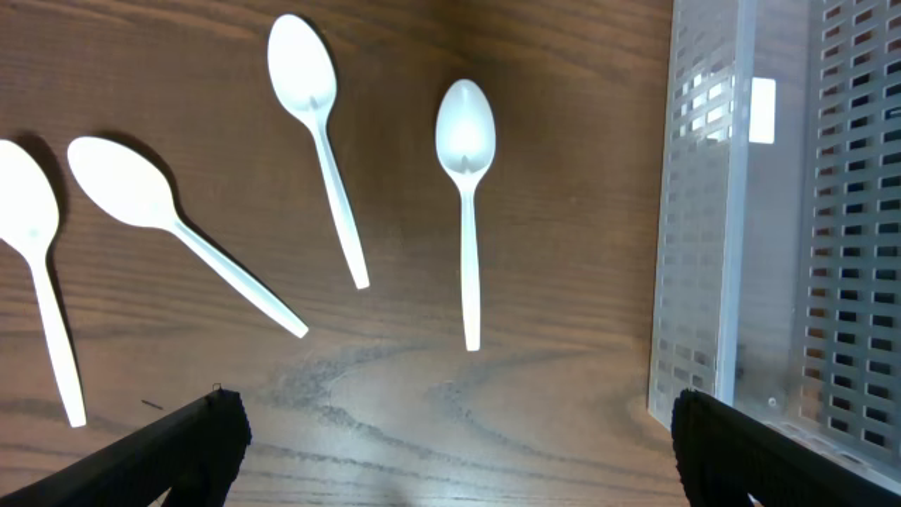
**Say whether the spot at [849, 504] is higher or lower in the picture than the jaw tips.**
Lower

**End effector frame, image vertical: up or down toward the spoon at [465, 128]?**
Up

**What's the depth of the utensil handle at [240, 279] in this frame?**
28.0 cm

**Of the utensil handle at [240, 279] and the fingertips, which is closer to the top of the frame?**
The utensil handle at [240, 279]

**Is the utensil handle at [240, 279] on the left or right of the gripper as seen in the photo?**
Left

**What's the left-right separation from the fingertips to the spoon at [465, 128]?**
Right by 0.7 cm

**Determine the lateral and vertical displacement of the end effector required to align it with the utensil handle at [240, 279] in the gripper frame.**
Left by 13.1 cm, down by 6.5 cm

